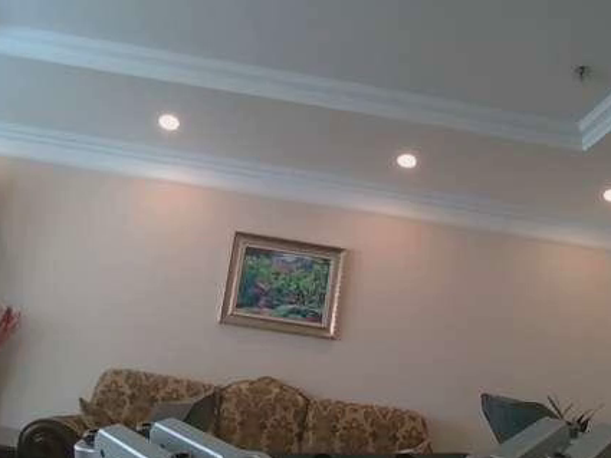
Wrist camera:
Distance from pixel [393, 418] to pixel [171, 226]? [meters] Answer: approx. 2.0 meters
Does pixel [23, 71] lie farther from the camera than pixel [370, 343]? True or false? Answer: false
Estimate how far from the lens pixel [393, 418] is. [meters] Answer: approx. 3.3 meters
Estimate depth: pixel [308, 45]. [meters] Answer: approx. 2.9 meters
quick q: pixel [502, 250] under 2.7 meters from the cam? True or false? Answer: false
